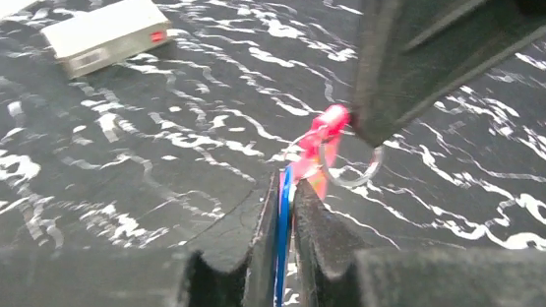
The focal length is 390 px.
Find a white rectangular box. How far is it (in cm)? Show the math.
Pixel: (92, 40)
Edges: (55, 54), (162, 14)
Apparent size = √((162 - 55)² + (54 - 14)²) = 114 px
Actual size ≈ 11.7 cm
Distance from the camera = focal length · actual size / apparent size = 390 · 11.7 / 114 = 40.0 cm
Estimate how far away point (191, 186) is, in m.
0.337
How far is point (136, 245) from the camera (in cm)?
30.2
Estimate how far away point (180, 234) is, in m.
0.310
